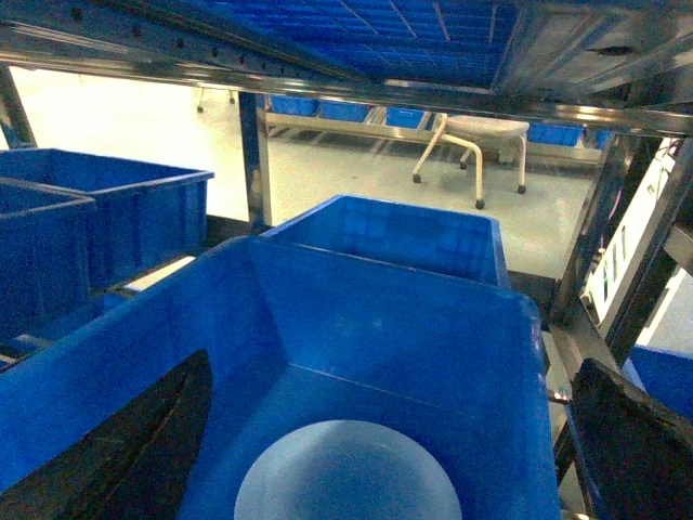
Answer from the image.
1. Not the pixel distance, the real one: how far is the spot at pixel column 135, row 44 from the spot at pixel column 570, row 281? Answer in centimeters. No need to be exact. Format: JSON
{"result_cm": 80}
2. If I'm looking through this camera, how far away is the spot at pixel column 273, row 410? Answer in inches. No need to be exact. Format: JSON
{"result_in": 19}
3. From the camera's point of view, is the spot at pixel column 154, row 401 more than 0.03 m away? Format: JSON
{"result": true}
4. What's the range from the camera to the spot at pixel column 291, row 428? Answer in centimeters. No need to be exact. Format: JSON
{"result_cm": 46}
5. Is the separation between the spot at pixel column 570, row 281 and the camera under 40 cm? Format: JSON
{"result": false}
